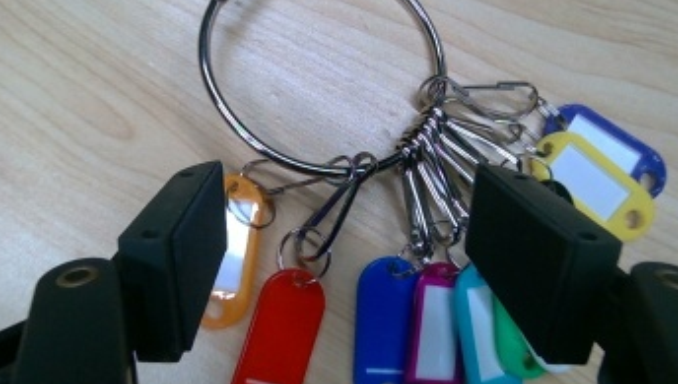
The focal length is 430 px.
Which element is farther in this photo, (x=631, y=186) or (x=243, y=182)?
(x=631, y=186)

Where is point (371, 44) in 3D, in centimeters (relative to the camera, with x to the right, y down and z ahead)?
(1.2, -5.4, 15.7)

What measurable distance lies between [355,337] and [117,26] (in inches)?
5.26

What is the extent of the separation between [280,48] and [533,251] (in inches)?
4.34

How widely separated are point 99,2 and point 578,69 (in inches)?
7.05

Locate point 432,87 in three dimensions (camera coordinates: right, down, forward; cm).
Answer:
(3.3, -3.7, 15.3)

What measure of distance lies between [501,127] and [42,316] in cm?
14.5

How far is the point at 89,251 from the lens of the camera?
0.431 ft

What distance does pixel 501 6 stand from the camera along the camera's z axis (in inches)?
6.59

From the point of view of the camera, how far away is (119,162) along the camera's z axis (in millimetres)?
137

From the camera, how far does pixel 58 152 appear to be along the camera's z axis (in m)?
0.134

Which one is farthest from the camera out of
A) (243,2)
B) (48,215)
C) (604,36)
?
(604,36)

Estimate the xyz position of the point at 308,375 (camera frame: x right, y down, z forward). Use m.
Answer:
(-0.010, 0.057, 0.135)

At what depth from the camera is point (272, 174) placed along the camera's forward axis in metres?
0.143

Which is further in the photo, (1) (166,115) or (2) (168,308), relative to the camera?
(1) (166,115)

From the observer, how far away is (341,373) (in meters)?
0.137

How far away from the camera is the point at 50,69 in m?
0.138

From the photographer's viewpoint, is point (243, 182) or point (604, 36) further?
point (604, 36)

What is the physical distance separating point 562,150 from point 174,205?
0.134 meters

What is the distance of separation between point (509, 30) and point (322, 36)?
0.073 metres

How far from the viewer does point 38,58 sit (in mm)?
138

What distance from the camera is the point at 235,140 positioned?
14.4 cm

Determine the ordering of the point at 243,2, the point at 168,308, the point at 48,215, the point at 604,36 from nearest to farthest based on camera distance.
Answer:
the point at 168,308 → the point at 48,215 → the point at 243,2 → the point at 604,36
